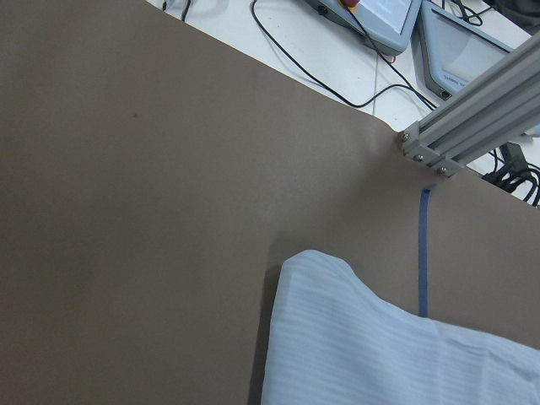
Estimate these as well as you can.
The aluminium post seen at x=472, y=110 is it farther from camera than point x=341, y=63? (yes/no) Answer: no
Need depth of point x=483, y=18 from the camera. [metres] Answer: 0.887 metres
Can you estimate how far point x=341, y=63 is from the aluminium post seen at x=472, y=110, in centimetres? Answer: 30.3 centimetres
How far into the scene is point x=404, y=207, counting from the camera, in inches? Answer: 15.0 inches
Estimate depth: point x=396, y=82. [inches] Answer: 25.5 inches
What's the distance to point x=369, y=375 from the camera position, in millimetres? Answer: 290 millimetres
